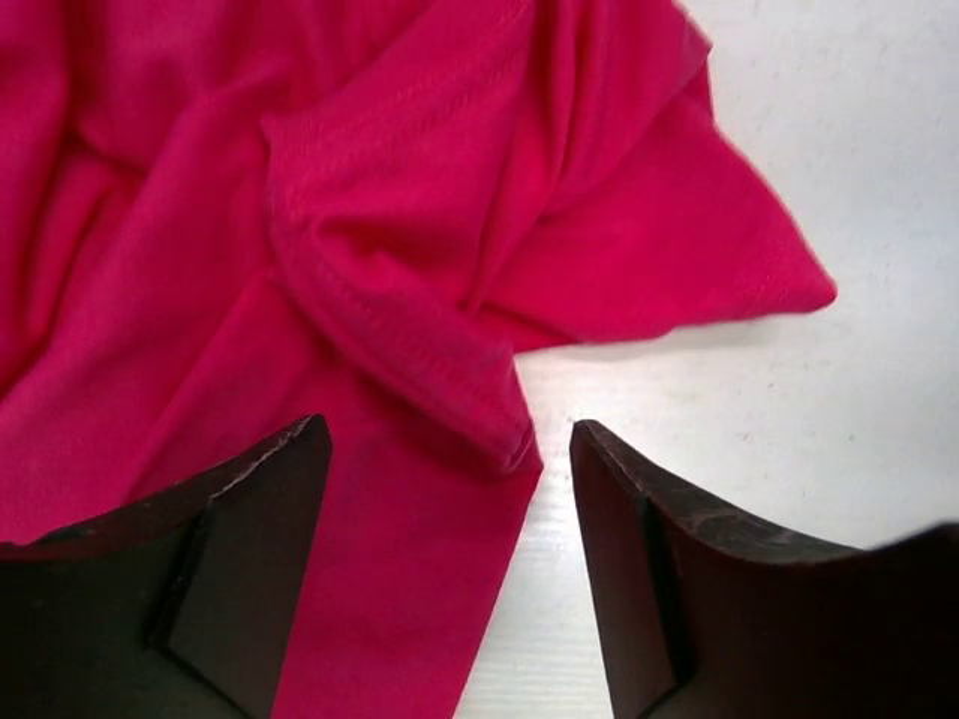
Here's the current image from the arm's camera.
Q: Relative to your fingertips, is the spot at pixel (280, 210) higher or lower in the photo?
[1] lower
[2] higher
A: [2] higher
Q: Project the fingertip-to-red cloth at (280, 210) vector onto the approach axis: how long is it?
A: 1 inch
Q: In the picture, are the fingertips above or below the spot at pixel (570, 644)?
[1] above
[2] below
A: [1] above
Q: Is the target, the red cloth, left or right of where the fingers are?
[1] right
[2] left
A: [2] left
